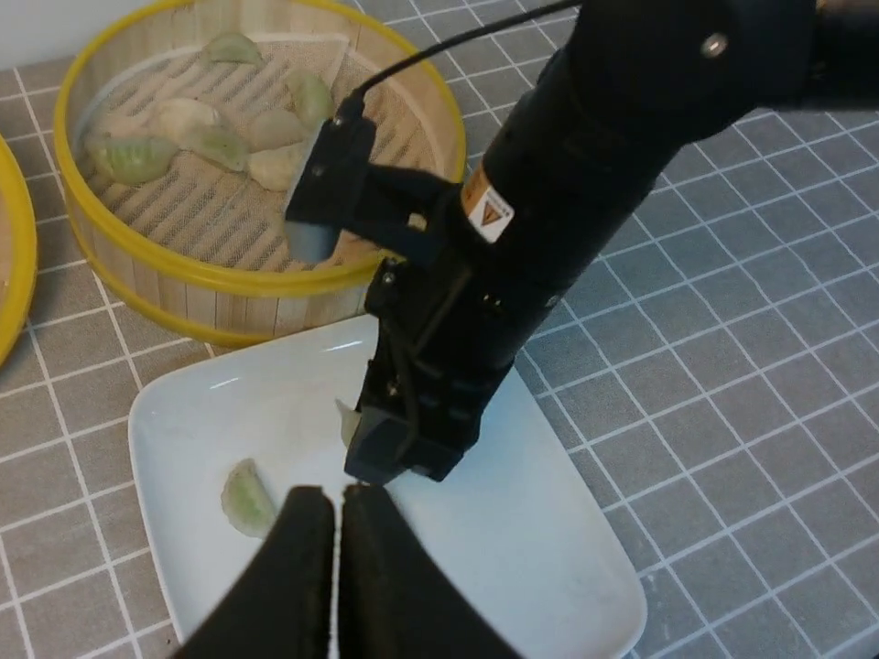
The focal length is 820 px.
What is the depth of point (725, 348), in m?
0.559
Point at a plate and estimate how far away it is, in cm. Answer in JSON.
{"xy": [507, 523], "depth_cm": 46.7}
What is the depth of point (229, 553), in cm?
43.7
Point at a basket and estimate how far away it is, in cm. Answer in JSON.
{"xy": [202, 271], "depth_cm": 45.5}
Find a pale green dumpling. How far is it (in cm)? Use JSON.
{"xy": [247, 506], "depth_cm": 43.9}
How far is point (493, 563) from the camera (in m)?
0.454
